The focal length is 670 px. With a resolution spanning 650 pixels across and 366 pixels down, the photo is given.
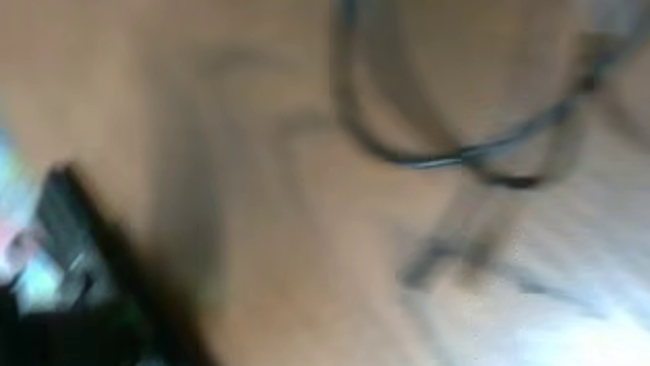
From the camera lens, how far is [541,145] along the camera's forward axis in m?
0.285

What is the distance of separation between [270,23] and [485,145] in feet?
0.582

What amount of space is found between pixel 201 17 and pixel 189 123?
0.245ft

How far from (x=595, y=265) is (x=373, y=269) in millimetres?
116

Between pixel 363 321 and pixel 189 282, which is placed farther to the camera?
pixel 189 282

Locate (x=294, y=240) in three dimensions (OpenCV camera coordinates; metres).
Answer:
(-0.017, 0.034, 0.390)

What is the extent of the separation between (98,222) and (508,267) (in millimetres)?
365

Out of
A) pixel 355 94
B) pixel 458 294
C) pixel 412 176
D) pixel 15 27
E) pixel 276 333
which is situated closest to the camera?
pixel 458 294

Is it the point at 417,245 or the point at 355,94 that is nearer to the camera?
the point at 417,245

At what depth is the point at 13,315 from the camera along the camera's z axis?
0.400 metres

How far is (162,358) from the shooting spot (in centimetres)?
43.7

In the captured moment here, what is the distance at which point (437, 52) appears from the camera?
0.327 metres

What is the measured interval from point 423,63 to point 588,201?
0.109 meters

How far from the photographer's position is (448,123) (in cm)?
31.9

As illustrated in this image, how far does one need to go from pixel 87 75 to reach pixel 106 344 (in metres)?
0.266

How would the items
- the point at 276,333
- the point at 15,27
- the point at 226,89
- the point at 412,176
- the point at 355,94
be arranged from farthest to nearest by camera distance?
1. the point at 15,27
2. the point at 226,89
3. the point at 276,333
4. the point at 355,94
5. the point at 412,176

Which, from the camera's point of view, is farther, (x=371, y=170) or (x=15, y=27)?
(x=15, y=27)

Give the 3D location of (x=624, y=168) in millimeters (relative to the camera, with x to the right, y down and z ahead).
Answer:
(116, -6, 259)

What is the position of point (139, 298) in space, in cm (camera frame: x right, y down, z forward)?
(-13.2, 8.3, 47.5)

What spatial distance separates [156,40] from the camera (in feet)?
1.702

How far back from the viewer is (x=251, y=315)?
413 millimetres

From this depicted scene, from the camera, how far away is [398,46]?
34.5 cm

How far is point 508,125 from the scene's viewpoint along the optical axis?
29.6 cm
